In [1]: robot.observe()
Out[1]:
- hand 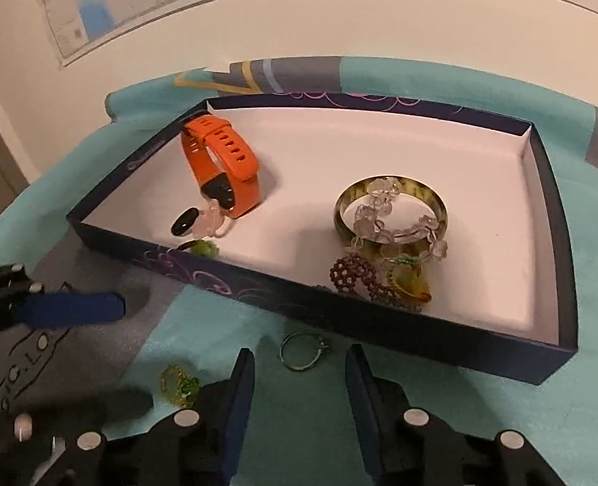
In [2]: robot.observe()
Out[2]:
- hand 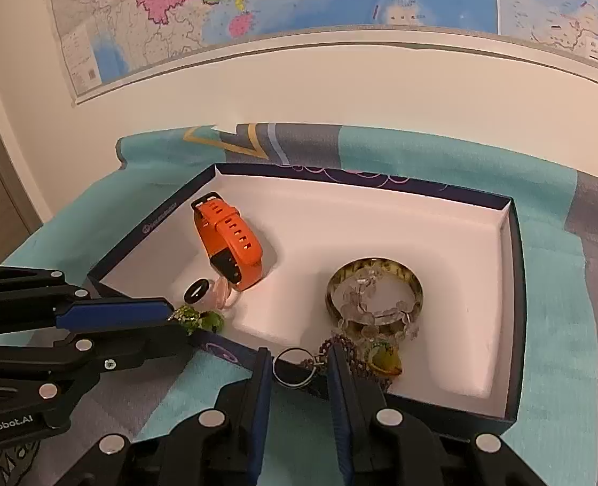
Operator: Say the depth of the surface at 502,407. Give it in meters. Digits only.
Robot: 0.120
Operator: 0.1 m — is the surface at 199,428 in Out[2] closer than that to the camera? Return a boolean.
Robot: True
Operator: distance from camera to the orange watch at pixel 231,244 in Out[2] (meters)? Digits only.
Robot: 0.193
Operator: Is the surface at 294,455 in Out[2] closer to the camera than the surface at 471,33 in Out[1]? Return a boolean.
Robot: True
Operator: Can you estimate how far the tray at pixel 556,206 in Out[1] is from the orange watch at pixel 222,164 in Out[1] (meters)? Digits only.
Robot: 0.177
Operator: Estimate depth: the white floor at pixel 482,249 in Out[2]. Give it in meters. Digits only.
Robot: 0.226
